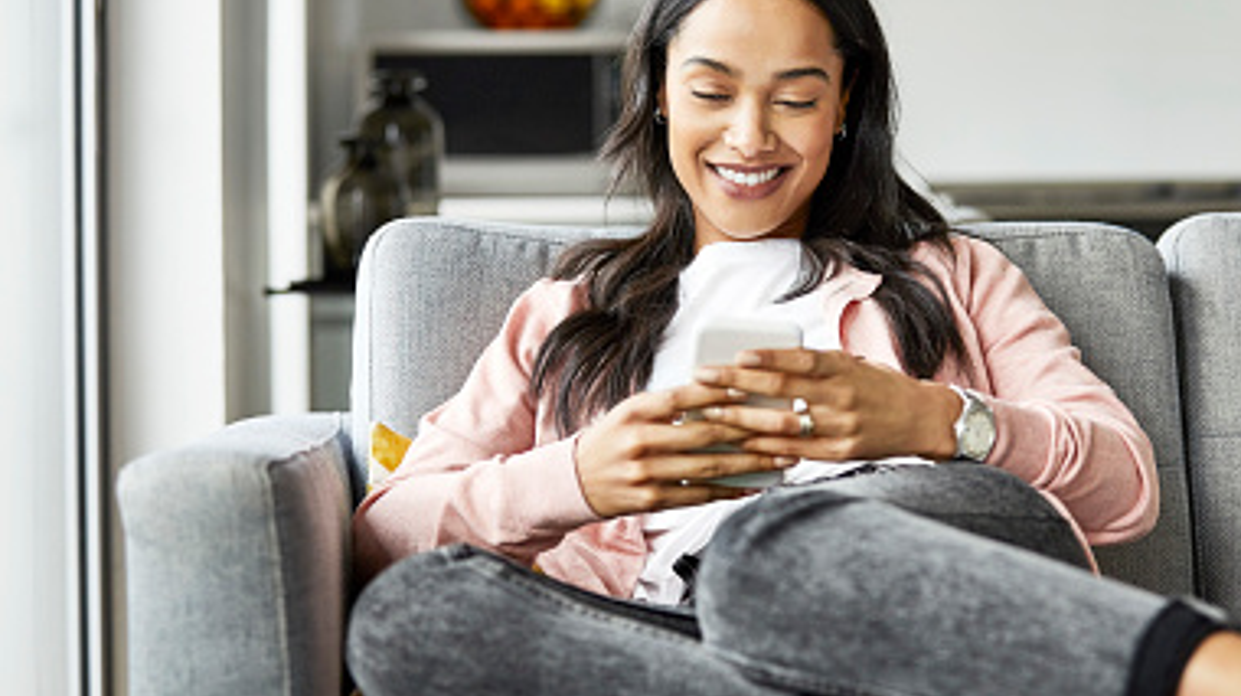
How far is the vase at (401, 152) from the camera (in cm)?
336.5
